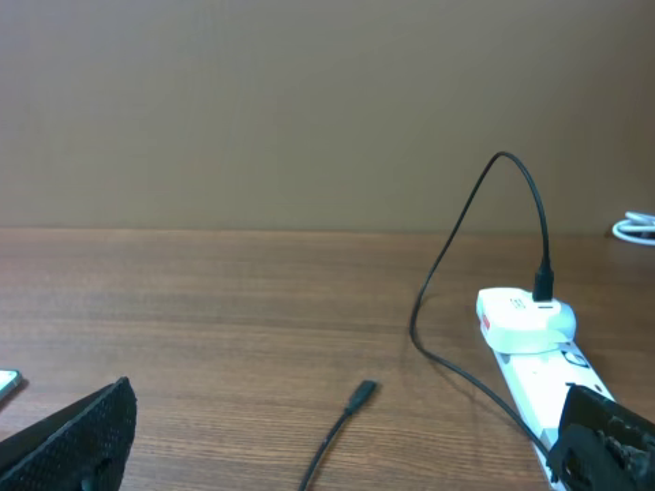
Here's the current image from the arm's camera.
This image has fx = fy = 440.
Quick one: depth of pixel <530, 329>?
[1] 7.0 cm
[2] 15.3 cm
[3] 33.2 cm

[3] 33.2 cm

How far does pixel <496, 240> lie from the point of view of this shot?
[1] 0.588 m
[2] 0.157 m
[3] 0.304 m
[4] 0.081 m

[1] 0.588 m

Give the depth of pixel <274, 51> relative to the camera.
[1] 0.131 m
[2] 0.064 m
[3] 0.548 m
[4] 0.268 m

[3] 0.548 m

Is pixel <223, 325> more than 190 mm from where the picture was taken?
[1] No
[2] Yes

[2] Yes

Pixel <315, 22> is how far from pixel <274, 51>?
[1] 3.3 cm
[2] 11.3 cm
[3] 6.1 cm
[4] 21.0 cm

[3] 6.1 cm

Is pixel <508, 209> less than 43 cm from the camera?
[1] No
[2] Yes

[1] No

